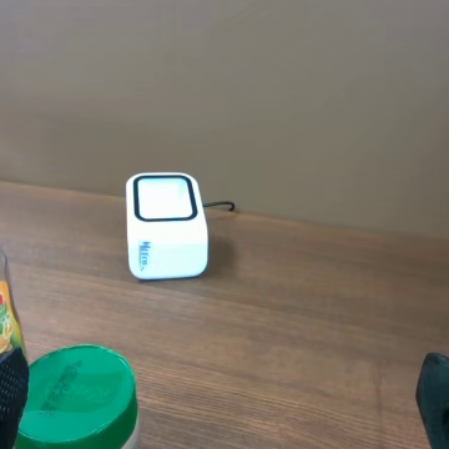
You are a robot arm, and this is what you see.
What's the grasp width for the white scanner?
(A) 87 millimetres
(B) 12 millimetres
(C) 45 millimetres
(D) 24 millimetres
A
